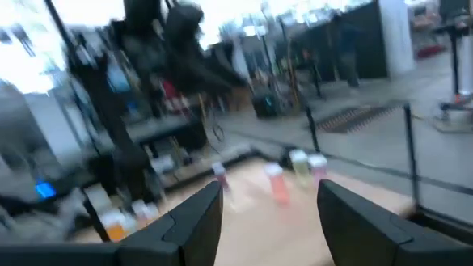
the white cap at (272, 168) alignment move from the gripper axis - Right 0.029 metres / down 0.134 metres.
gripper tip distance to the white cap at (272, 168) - 0.334 metres.
